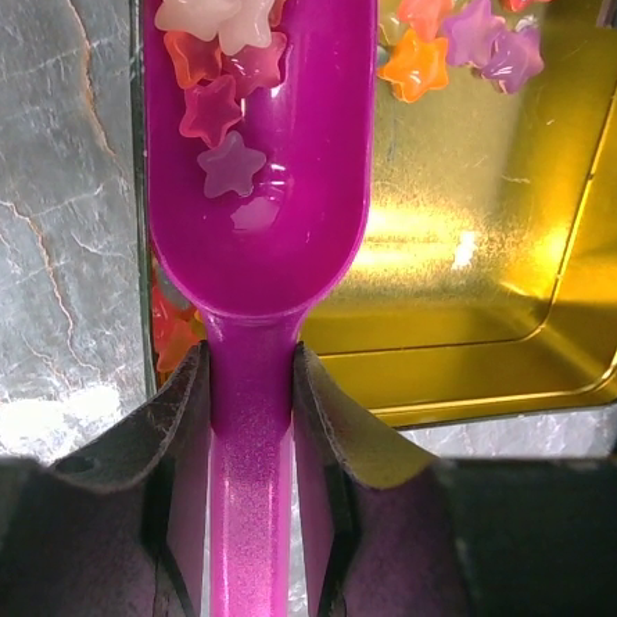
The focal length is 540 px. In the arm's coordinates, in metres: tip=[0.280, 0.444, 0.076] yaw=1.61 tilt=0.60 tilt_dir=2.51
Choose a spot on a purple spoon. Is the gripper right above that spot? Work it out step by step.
Purple spoon: pixel (255, 259)
Going straight down, the gripper lands at: (254, 361)
Offset right in the picture ≈ -0.001 m
Offset up in the picture ≈ 0.030 m
Picture right, in the arm's axes = (cos(yaw), sin(yaw)) = (cos(1.61), sin(1.61)) = (-0.039, 0.999)
Picture up, in the arm's axes = (-sin(yaw), cos(yaw)) = (-0.999, -0.039)
Move = offset right · picture right + offset up · picture up = -0.001 · (-0.039, 0.999) + 0.030 · (-0.999, -0.039) = (-0.030, -0.002) m
New position = tip + move = (0.280, 0.444) + (-0.030, -0.002) = (0.250, 0.442) m
Length of the move = √((-0.030)² + (-0.002)²) = 0.030 m
Lined up (within 0.02 m)? 0.030 ≥ 0.02, so no
